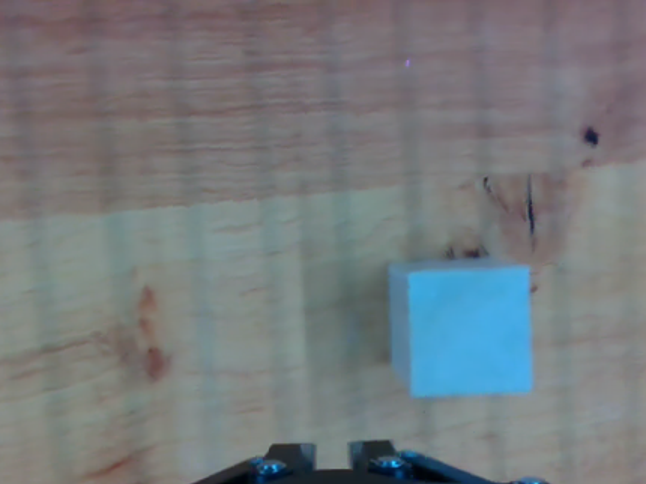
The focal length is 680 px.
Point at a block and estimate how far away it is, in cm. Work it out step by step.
Position in the image: (460, 331)
Endpoints: (391, 329), (529, 325)
Span in pixels = √((529 − 391)² + (329 − 325)²) = 138 px
Real span ≈ 6.9 cm
Depth = focal length × real span / span in pixels = 680 × 6.9 / 138 = 34.0 cm
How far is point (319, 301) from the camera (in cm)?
37.3
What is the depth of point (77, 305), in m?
0.361
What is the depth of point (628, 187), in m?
0.381
